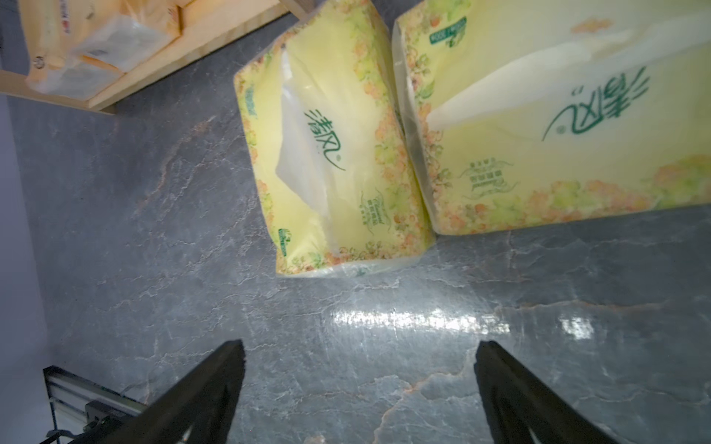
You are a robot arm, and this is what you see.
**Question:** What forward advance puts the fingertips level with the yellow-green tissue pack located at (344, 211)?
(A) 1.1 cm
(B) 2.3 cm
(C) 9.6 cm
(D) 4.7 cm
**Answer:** (D) 4.7 cm

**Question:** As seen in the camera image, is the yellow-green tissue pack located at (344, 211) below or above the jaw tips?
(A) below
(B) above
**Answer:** (B) above

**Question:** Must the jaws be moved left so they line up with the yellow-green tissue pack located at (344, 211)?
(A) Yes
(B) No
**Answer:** (A) Yes

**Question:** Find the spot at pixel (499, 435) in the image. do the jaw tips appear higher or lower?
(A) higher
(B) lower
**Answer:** (A) higher

